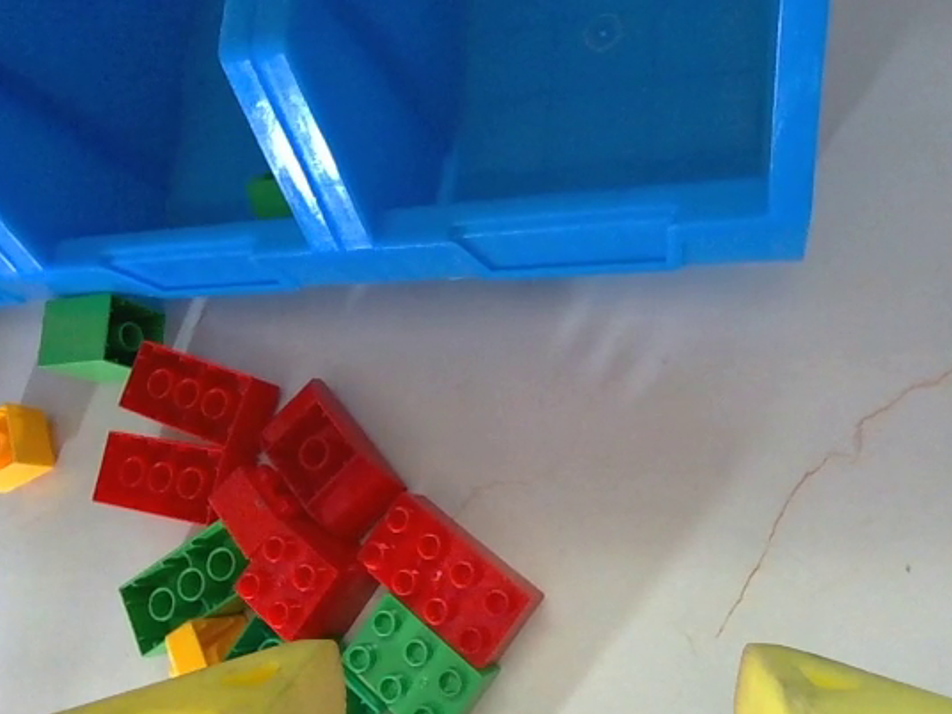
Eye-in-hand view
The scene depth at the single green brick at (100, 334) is 302 mm.
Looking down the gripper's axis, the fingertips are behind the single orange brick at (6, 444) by 214 mm.
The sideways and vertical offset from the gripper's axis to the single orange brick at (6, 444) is 250 mm left and 81 mm down.
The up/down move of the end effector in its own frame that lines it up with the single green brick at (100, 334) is 28 mm down.
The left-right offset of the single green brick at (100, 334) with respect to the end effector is 191 mm left.
